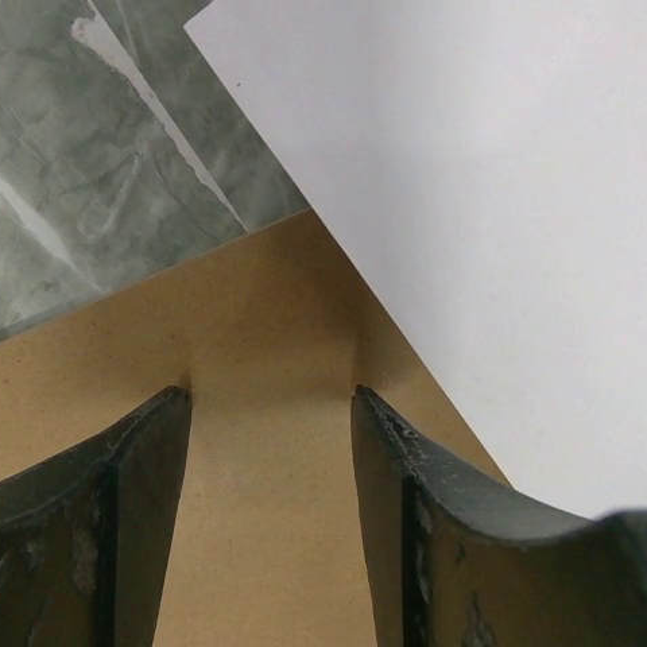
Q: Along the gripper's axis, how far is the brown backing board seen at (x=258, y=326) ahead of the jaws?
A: 0.013 meters
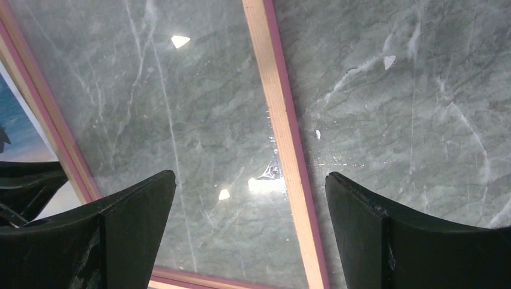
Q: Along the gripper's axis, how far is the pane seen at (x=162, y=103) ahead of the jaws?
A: 0.124 meters
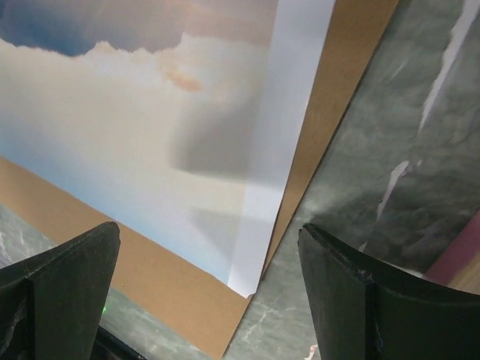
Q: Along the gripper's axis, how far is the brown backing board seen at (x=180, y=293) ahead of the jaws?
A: 0.014 meters
